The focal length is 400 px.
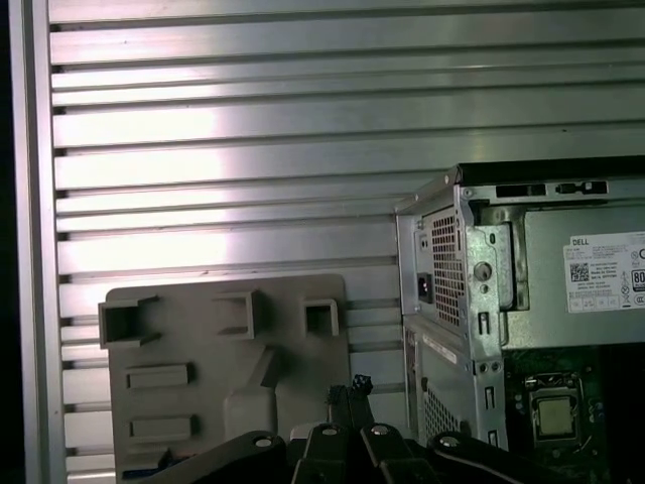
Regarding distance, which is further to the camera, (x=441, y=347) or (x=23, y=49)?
(x=23, y=49)

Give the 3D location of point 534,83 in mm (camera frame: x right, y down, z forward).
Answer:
(207, -159, 385)

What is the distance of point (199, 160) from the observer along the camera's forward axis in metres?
0.375

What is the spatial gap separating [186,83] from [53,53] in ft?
0.423

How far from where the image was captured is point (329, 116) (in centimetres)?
37.9

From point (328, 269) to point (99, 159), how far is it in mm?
239

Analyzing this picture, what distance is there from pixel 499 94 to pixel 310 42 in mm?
189

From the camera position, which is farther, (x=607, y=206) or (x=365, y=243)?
(x=365, y=243)

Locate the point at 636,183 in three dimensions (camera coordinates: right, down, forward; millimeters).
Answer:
(168, -34, 211)

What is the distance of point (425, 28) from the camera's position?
0.383m

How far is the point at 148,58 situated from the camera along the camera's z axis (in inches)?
14.82

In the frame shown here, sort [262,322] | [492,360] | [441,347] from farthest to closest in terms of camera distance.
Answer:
[262,322] > [441,347] > [492,360]

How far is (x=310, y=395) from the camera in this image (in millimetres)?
364

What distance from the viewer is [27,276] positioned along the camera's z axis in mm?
367

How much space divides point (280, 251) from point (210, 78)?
7.02 inches

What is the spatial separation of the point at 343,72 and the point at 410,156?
10.4 centimetres

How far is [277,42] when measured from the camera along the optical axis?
379 mm

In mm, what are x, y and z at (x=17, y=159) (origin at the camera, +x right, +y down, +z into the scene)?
(-286, -81, 369)

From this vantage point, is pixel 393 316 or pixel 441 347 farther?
pixel 393 316

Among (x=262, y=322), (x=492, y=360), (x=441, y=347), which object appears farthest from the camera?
(x=262, y=322)

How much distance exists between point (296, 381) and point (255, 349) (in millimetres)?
48

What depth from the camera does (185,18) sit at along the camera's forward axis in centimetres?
37.7

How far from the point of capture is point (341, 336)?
0.367 m
